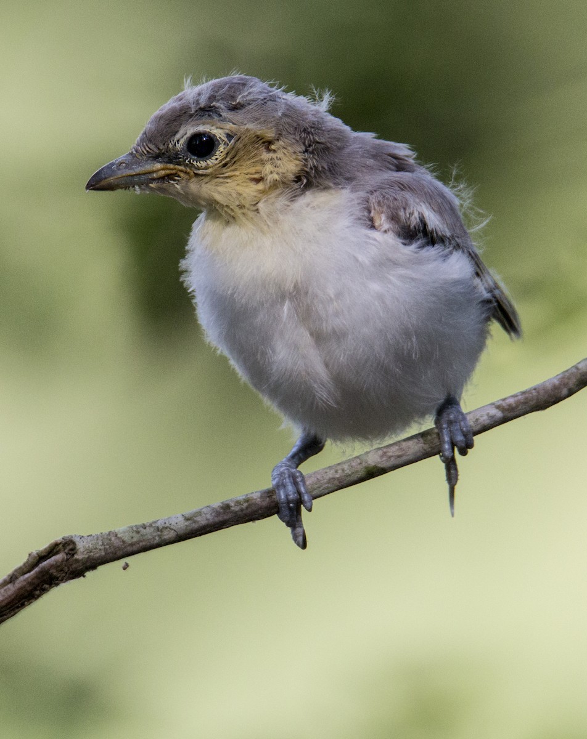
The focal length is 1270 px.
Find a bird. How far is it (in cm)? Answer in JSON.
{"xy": [323, 266], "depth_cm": 18.6}
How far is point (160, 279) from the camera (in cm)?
21.5
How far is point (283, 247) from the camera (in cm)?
18.8
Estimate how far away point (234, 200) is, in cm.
19.0
